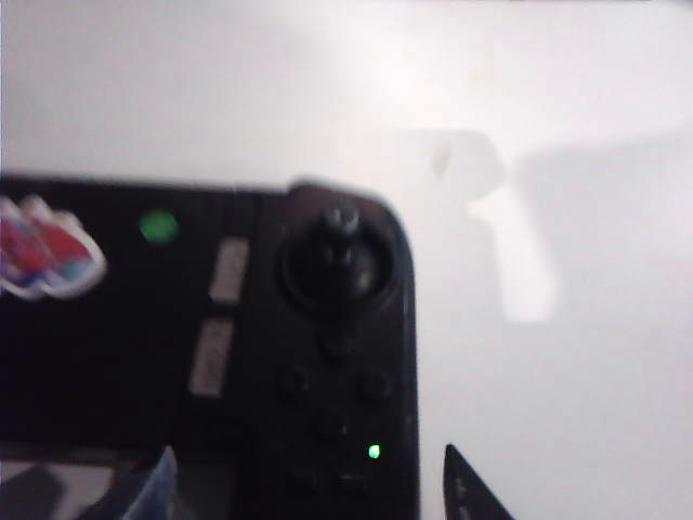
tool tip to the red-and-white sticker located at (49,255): 94 millimeters.
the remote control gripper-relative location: Left 23 millimeters, then up 1 millimeter, then forward 36 millimeters.
